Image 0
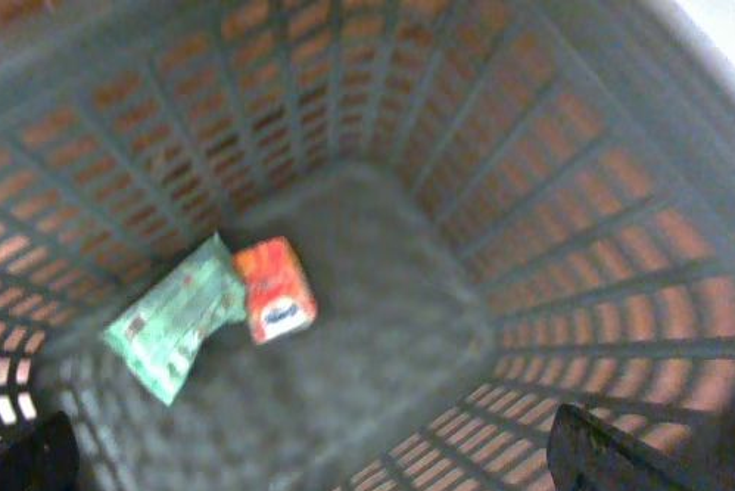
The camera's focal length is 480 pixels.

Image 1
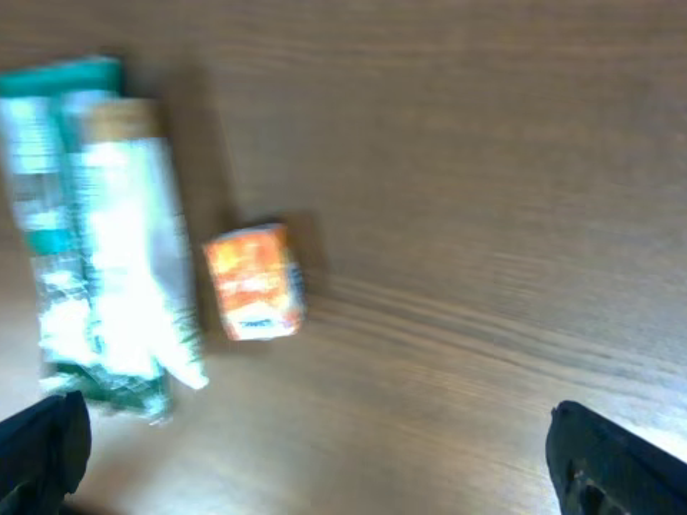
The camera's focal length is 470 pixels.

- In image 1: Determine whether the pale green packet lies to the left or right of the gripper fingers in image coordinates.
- left
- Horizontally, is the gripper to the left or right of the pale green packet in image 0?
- right
